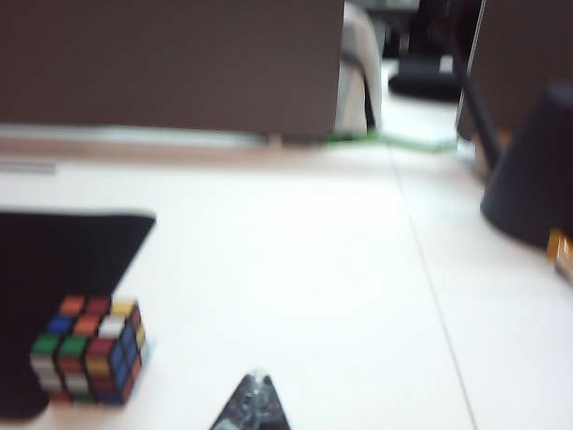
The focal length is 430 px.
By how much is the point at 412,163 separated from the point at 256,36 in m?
0.32

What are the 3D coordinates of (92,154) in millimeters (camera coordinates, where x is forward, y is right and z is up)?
(711, -317, 99)

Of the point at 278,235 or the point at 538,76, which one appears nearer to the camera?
the point at 278,235

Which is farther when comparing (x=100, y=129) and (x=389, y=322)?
(x=100, y=129)

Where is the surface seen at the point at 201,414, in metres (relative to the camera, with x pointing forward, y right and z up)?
(0.320, -0.062, -0.147)

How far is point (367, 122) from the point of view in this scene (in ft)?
2.57

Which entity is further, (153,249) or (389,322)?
(153,249)

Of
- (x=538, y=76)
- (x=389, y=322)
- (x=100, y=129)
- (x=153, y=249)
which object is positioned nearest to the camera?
(x=389, y=322)

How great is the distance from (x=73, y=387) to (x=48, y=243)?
9.24 inches

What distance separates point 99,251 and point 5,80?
43.9cm

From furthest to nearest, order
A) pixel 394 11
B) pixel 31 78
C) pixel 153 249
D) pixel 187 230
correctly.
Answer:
pixel 394 11 → pixel 31 78 → pixel 187 230 → pixel 153 249

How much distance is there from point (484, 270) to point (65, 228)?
1.598 feet

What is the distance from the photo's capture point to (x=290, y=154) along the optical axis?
727 mm

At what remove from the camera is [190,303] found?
0.42 metres

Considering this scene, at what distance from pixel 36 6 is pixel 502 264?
2.444 ft

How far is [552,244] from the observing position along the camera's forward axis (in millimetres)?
483

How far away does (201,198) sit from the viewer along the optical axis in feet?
1.95

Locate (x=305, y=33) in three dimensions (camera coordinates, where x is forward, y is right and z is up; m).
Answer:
(0.644, 0.028, 0.274)

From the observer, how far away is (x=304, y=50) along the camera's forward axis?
2.158 ft

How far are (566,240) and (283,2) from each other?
489 millimetres

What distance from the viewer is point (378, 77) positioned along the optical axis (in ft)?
2.51

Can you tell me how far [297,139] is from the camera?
747 mm

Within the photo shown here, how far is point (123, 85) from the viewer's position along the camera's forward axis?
710mm
